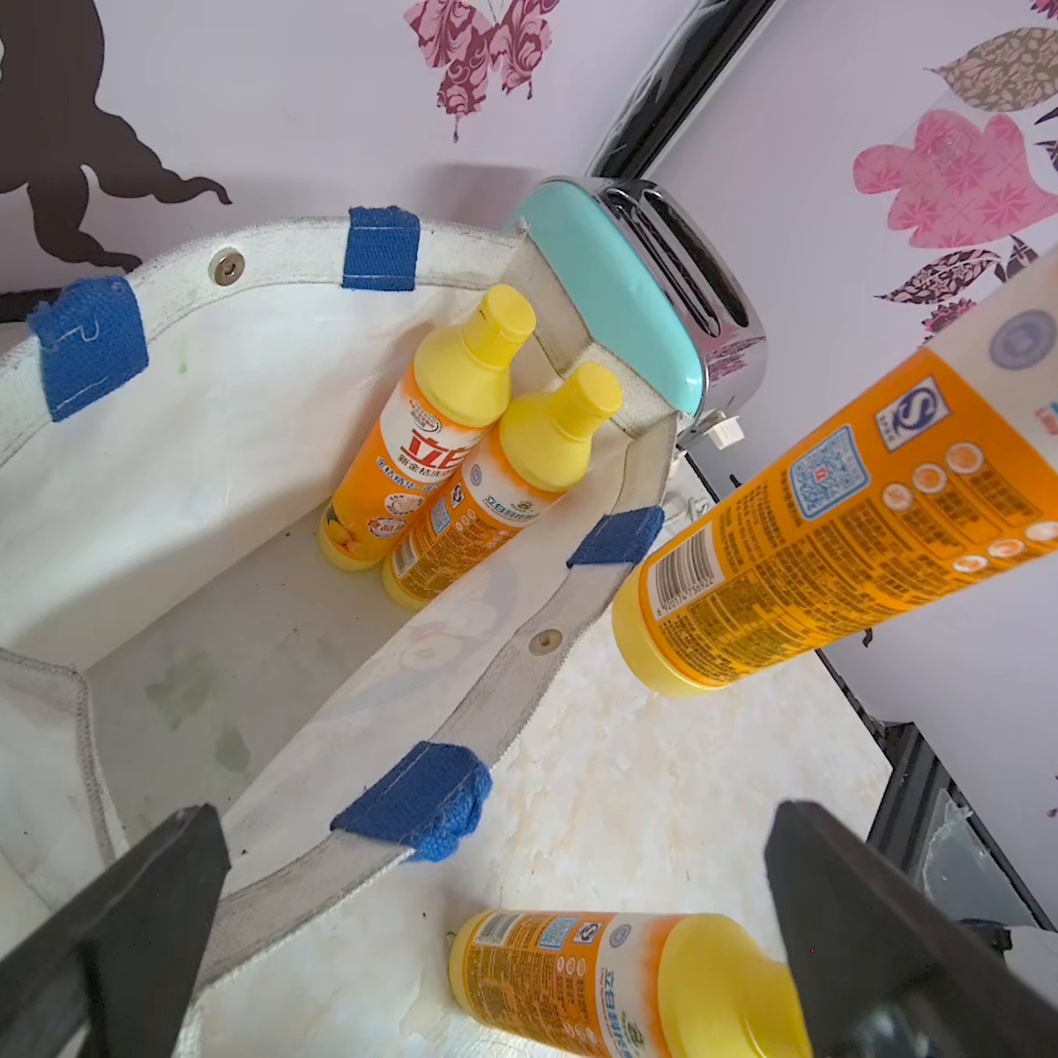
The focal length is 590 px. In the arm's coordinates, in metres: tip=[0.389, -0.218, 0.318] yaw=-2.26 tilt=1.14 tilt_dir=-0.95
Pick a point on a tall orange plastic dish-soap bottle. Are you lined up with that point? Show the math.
Tall orange plastic dish-soap bottle: at (446, 402)
Where the gripper would land if lowered straight down: (349, 880)
Error right in the image ≈ 0.034 m
Error up in the image ≈ 0.198 m
Image right, in the arm's axes = (cos(yaw), sin(yaw)) = (cos(-2.26), sin(-2.26)) = (-0.636, -0.772)
Image up, in the arm's axes = (-sin(yaw), cos(yaw)) = (0.772, -0.636)
Move = error right * image right + error up * image up = 0.034 * (-0.636, -0.772) + 0.198 * (0.772, -0.636) = (0.131, -0.152) m
Target = tip + move = (0.389, -0.218) + (0.131, -0.152) = (0.520, -0.370) m
Length of the move = sqrt(0.131^2 + (-0.152)^2) = 0.201 m
Lined up (within 0.02 m)? 0.201 >= 0.02, so no
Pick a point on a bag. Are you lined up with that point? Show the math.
Bag: at (64, 582)
Where the gripper would land if lowered straight down: (349, 880)
Error right in the image ≈ -0.105 m
Error up in the image ≈ 0.112 m
Image right, in the arm's axes = (cos(yaw), sin(yaw)) = (cos(-2.26), sin(-2.26)) = (-0.636, -0.772)
Image up, in the arm's axes = (-sin(yaw), cos(yaw)) = (0.772, -0.636)
Move = error right * image right + error up * image up = -0.105 * (-0.636, -0.772) + 0.112 * (0.772, -0.636) = (0.153, 0.010) m
Target = tip + move = (0.389, -0.218) + (0.153, 0.010) = (0.542, -0.208) m
Length of the move = sqrt(0.153^2 + 0.010^2) = 0.153 m
Lined up (within 0.02 m)? 0.153 >= 0.02, so no
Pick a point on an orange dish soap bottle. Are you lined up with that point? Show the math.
Orange dish soap bottle: at (528, 460)
Where the gripper would land if lowered straight down: (349, 880)
Error right in the image ≈ 0.081 m
Error up in the image ≈ 0.180 m
Image right, in the arm's axes = (cos(yaw), sin(yaw)) = (cos(-2.26), sin(-2.26)) = (-0.636, -0.772)
Image up, in the arm's axes = (-sin(yaw), cos(yaw)) = (0.772, -0.636)
Move = error right * image right + error up * image up = 0.081 * (-0.636, -0.772) + 0.180 * (0.772, -0.636) = (0.087, -0.177) m
Target = tip + move = (0.389, -0.218) + (0.087, -0.177) = (0.476, -0.395) m
Length of the move = sqrt(0.087^2 + (-0.177)^2) = 0.197 m
Lined up (within 0.02 m)? 0.197 >= 0.02, so no
